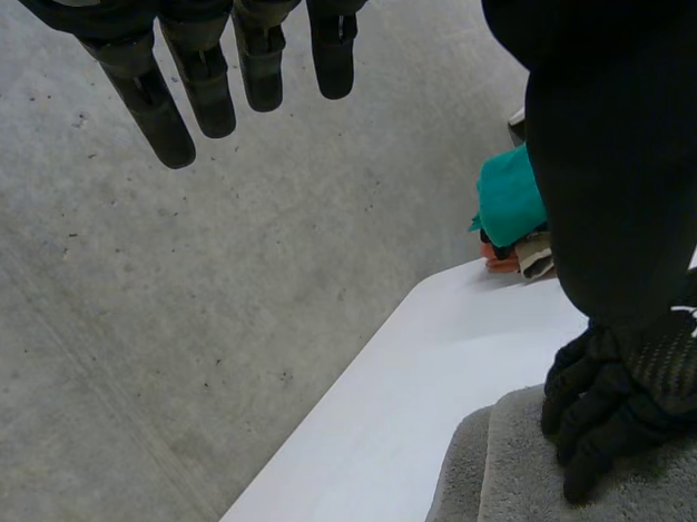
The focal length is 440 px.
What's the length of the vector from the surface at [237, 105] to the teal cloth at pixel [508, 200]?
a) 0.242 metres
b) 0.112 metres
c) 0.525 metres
c)
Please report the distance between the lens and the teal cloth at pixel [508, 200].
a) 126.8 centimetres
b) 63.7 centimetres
b)
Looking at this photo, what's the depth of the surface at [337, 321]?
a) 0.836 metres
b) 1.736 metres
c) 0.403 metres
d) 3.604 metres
a)
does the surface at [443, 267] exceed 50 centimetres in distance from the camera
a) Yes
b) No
a)
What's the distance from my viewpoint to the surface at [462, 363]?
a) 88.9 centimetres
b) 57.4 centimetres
b)
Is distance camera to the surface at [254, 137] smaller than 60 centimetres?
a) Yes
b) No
b)
